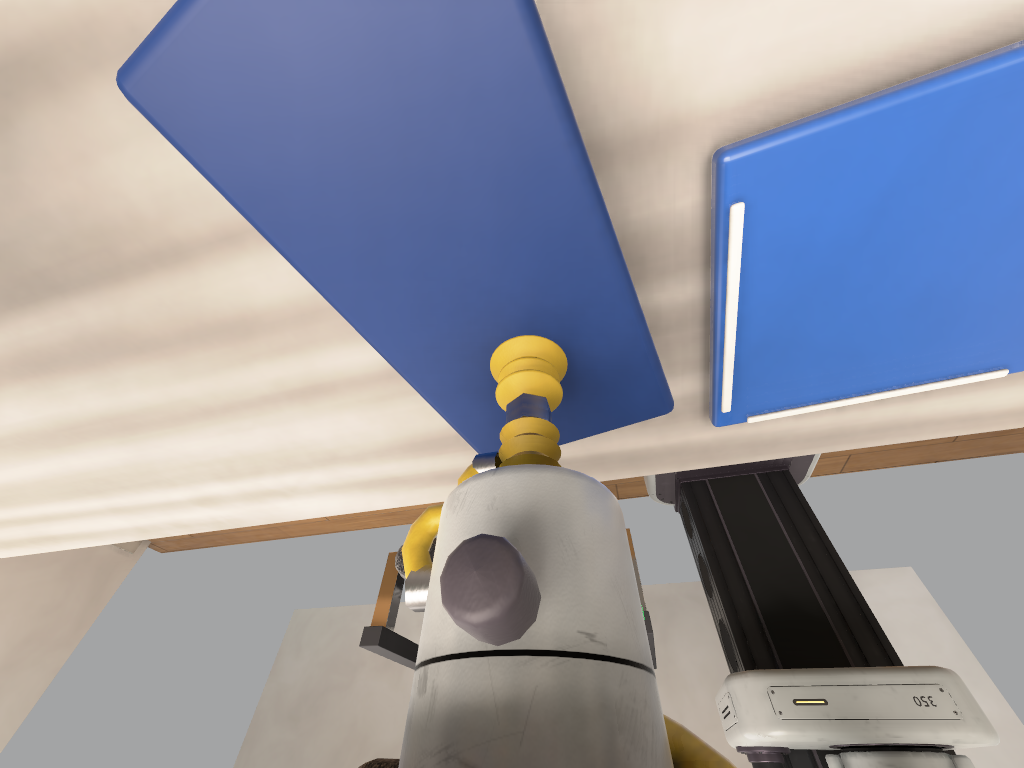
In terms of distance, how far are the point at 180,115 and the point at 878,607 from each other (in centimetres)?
323.4

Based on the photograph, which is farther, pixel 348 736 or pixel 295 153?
pixel 348 736

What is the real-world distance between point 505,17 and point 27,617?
9.689ft

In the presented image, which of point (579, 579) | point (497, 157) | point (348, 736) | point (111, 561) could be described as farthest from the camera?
point (348, 736)

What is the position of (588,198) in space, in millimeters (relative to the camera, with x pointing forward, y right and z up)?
(86, 18, 42)

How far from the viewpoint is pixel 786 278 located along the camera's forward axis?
5.22 inches

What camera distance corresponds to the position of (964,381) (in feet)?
0.531

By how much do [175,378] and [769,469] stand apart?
131.3 centimetres

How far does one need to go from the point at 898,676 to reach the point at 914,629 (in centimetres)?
228.6

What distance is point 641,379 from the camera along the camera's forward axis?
124 mm

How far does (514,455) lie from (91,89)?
158 mm

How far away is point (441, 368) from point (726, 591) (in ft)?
3.607

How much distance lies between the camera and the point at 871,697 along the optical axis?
1.898 ft

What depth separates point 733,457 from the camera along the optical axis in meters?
0.222

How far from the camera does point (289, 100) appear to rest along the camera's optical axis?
0.245 feet

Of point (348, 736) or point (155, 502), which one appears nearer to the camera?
point (155, 502)

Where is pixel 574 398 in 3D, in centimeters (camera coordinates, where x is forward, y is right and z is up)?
(13.1, 2.2, -0.5)

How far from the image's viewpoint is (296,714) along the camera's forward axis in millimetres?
2553

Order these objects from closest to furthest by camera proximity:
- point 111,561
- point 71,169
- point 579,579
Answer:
point 579,579 → point 71,169 → point 111,561

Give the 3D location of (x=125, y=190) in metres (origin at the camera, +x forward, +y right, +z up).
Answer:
(0.126, -0.129, 0.065)

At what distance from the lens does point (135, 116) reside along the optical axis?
0.111 metres

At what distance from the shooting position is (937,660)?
1.919 m
